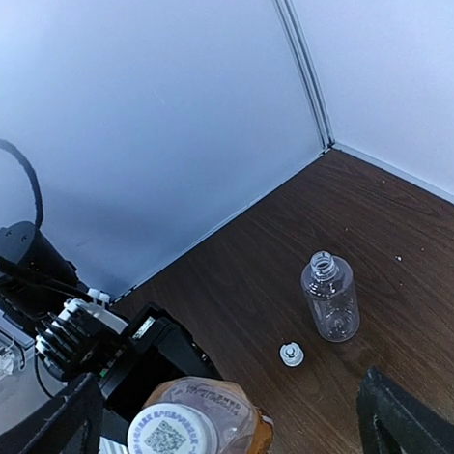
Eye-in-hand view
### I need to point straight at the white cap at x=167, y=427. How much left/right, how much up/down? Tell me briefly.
Move the gripper 2.2 cm left and 1.9 cm down.

